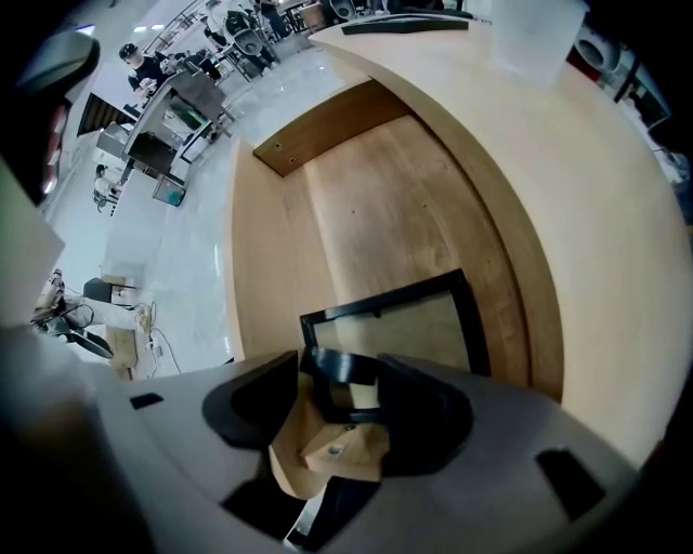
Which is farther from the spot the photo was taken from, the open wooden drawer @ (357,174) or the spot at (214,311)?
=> the spot at (214,311)
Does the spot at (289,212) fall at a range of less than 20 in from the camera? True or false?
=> true
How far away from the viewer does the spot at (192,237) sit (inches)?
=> 35.2 in
